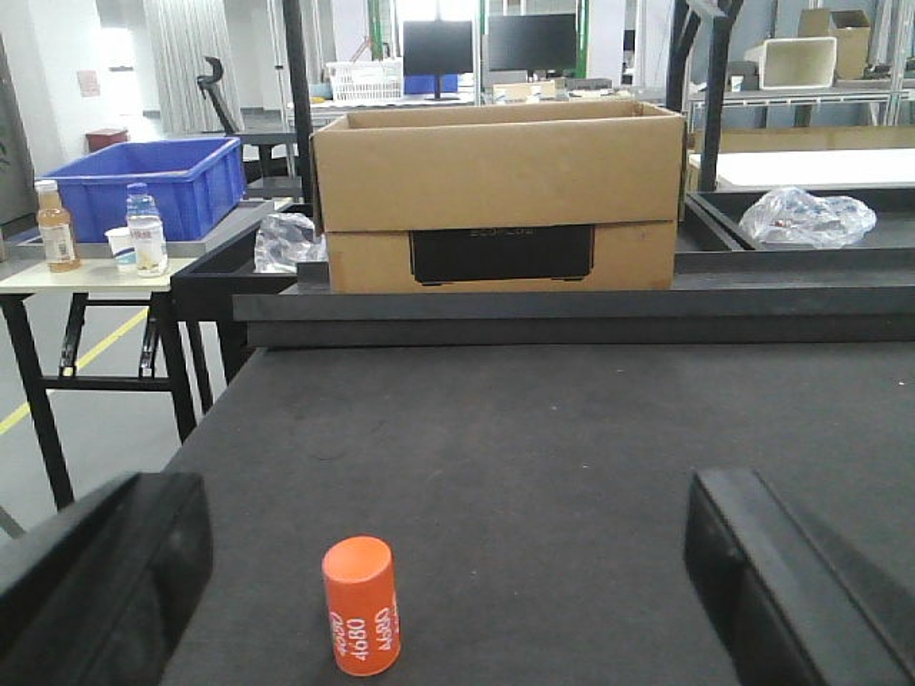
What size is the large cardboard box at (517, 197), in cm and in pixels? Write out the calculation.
Actual size ~ 45.3 cm
Opposite edges: (320, 202), (679, 193)
Apparent size = sqrt((679 - 320)**2 + (202 - 193)**2) = 359 px
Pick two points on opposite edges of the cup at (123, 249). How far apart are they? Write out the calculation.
Actual size ~ 9.2 cm
Opposite edges: (116, 229), (131, 270)
Apparent size = sqrt((131 - 116)**2 + (270 - 229)**2) = 44 px
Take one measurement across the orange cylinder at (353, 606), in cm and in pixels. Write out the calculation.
Actual size ~ 4.3 cm
Opposite edges: (327, 609), (394, 602)
Apparent size = sqrt((394 - 327)**2 + (609 - 602)**2) = 67 px
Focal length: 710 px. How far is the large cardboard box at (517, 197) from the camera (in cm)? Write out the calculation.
Depth = focal length * actual size / apparent size = 710 * 45.3 / 359 = 89.6 cm
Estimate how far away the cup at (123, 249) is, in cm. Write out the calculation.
Depth = focal length * actual size / apparent size = 710 * 9.2 / 44 = 148.5 cm
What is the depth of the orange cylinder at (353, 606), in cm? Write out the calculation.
Depth = focal length * actual size / apparent size = 710 * 4.3 / 67 = 45.6 cm
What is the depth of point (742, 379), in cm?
84.1
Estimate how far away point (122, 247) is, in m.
1.466
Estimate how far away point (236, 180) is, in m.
1.867
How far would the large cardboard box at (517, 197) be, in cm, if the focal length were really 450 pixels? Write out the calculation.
Depth = focal length * actual size / apparent size = 450 * 45.3 / 359 = 56.8 cm
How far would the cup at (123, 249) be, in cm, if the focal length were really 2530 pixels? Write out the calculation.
Depth = focal length * actual size / apparent size = 2530 * 9.2 / 44 = 529.0 cm
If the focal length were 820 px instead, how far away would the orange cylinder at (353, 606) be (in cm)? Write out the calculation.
Depth = focal length * actual size / apparent size = 820 * 4.3 / 67 = 52.6 cm
